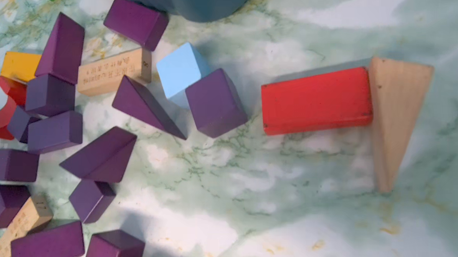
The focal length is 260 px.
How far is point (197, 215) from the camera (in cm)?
18.8
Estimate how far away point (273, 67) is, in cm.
18.3
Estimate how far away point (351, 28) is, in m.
0.167
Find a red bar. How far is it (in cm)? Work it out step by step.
Position in the image: (324, 101)
Edges: (313, 76), (319, 129)
Size in pixels = √((319 − 313)² + (129 − 76)²) = 53 px
Physical size ≈ 3.1 cm
Depth = focal length × physical size / size in pixels = 260 × 3.1 / 53 = 15.2 cm
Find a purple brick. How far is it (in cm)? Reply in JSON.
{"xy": [140, 23], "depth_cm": 22.2}
